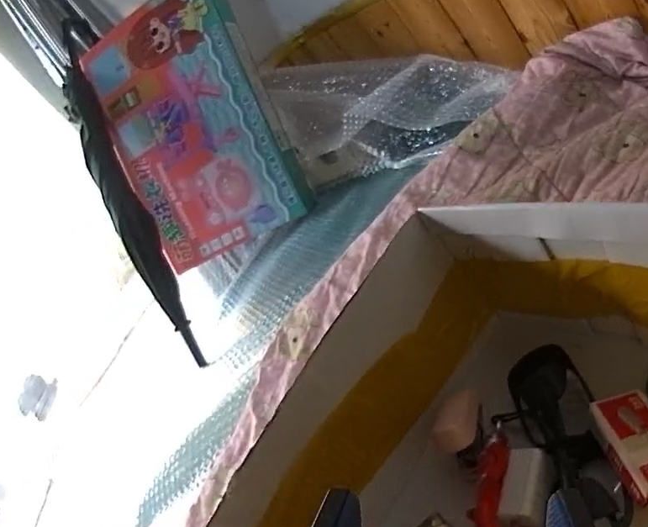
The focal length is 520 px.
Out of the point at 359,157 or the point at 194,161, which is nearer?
the point at 359,157

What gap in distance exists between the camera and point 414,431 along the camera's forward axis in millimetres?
353

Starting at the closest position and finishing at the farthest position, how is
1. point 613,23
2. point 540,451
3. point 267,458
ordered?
point 540,451, point 267,458, point 613,23

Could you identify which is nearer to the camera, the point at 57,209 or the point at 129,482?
the point at 129,482

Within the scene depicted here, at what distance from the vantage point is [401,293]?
1.125ft

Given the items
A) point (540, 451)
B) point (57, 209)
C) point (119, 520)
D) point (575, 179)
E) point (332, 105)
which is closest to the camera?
point (540, 451)

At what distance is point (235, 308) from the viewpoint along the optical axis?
84.4 cm

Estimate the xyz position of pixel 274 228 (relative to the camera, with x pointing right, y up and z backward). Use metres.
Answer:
(-0.093, 0.066, -0.960)

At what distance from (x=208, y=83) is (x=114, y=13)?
0.44 m

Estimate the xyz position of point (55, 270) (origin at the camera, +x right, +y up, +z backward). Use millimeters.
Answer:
(-1745, 41, -3041)

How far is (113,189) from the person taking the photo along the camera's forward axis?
828mm

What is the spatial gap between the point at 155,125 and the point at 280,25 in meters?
0.31

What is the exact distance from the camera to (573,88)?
0.51 m

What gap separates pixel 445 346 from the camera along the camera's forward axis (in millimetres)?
367

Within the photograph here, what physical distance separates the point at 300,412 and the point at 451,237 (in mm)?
152

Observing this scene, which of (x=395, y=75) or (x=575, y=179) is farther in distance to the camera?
(x=395, y=75)

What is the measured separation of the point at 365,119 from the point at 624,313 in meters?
0.54

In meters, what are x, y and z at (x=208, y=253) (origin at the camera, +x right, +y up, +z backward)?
(-0.213, 0.024, -0.938)

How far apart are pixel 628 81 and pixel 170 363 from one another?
83.1 cm

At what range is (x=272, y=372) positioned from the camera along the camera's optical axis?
1.846ft

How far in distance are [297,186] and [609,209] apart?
0.68 metres

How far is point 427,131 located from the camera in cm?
68.3

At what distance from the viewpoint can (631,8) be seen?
1.501 ft
